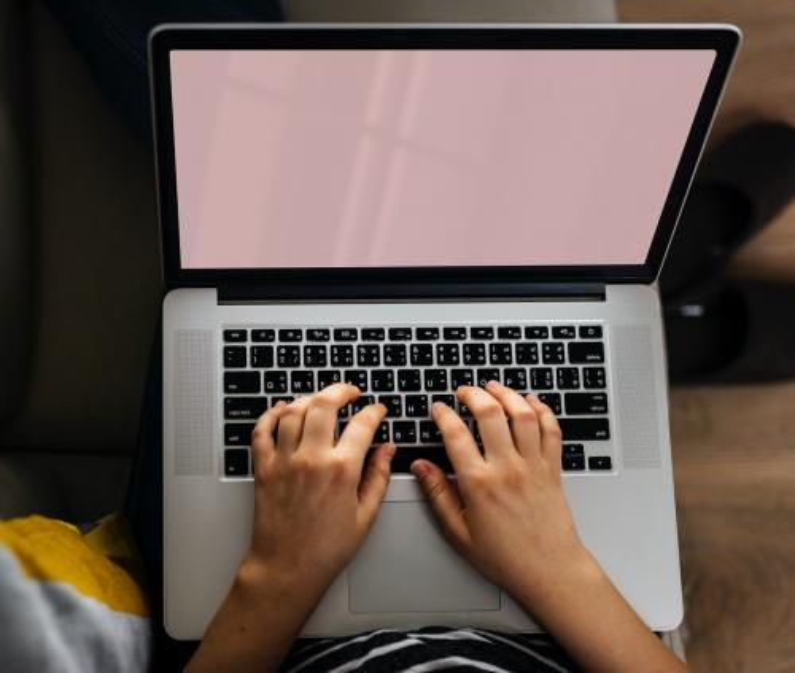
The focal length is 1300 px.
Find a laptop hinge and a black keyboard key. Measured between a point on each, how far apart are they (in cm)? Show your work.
Laptop hinge: pixel (415, 293), depth ≈ 93.0 cm
Black keyboard key: pixel (422, 454), depth ≈ 91.5 cm
Offset in the image plane ≈ 11.4 cm
Depth offset = 93.0 - 91.5 = 1.5 cm
Straight-line distance = sqrt(offset in the image plane^2 + depth offset^2) = sqrt(11.4^2 + 1.5^2) = 11.5 cm
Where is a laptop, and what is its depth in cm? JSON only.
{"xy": [423, 279], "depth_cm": 93.1}
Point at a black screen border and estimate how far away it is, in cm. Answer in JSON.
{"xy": [426, 38], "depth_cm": 78.4}
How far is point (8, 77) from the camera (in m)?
1.023
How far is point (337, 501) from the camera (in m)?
0.887
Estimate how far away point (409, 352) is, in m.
0.924
